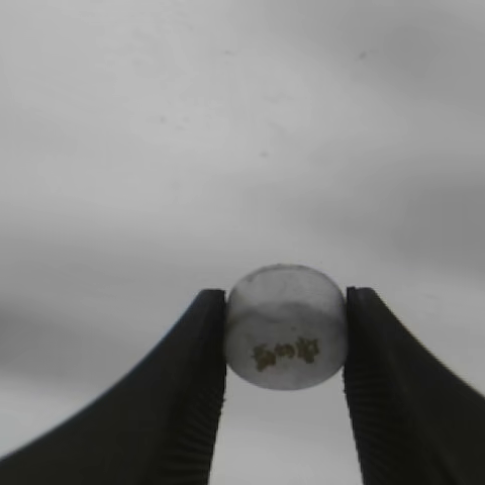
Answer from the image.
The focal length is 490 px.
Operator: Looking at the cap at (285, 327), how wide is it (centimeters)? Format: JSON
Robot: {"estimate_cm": 2.7}
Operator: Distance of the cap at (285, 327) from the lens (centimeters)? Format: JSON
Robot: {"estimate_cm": 10.7}
